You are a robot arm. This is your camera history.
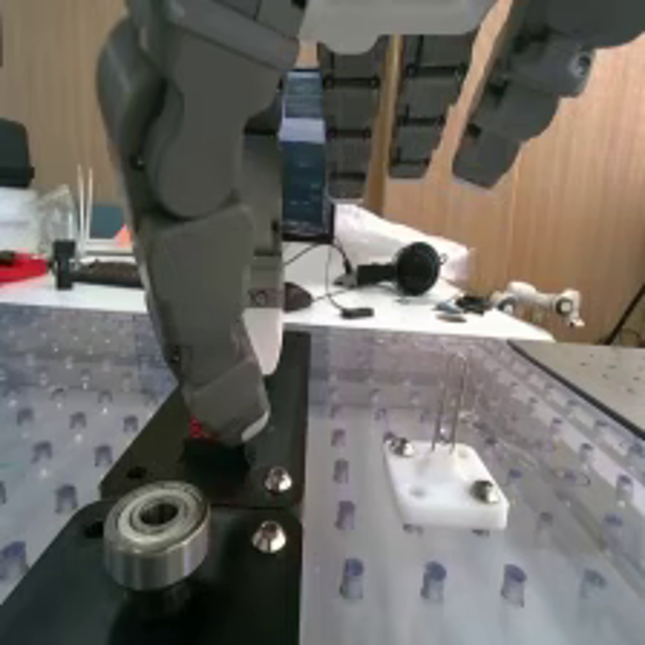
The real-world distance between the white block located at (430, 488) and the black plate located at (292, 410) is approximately 7.2 centimeters.
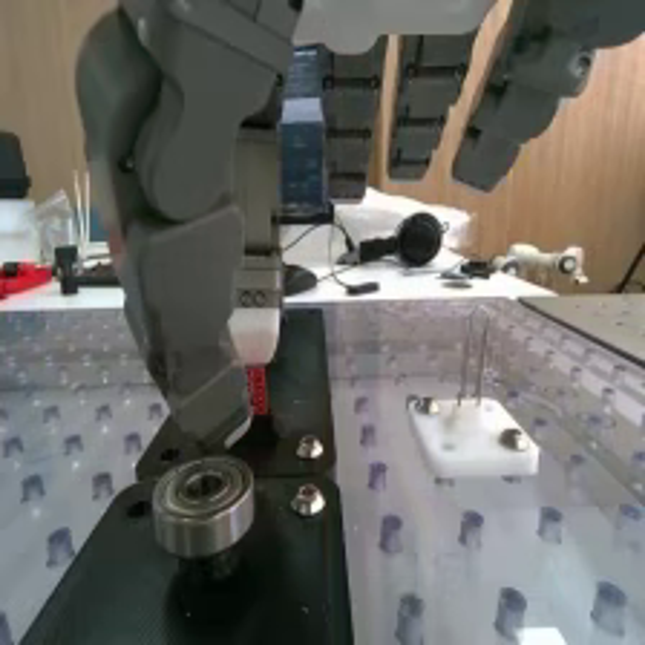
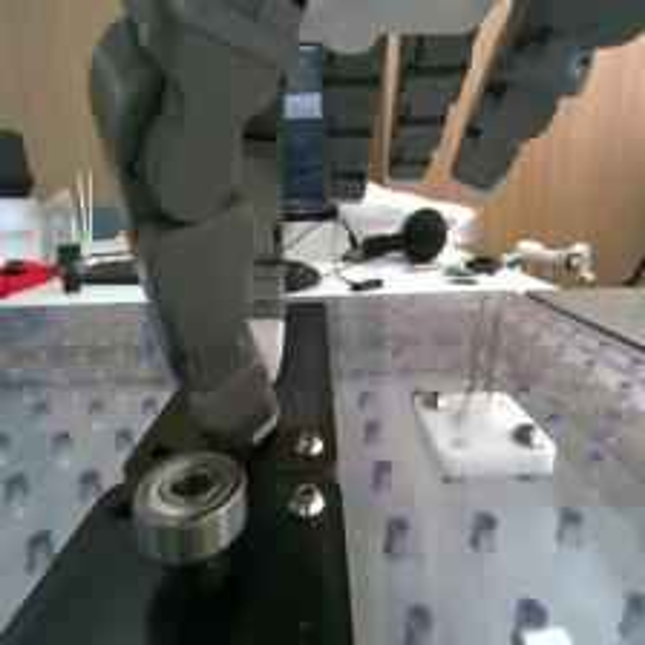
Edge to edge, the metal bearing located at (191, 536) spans 2.5 centimeters.
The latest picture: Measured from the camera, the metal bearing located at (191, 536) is 7.8 centimeters away.
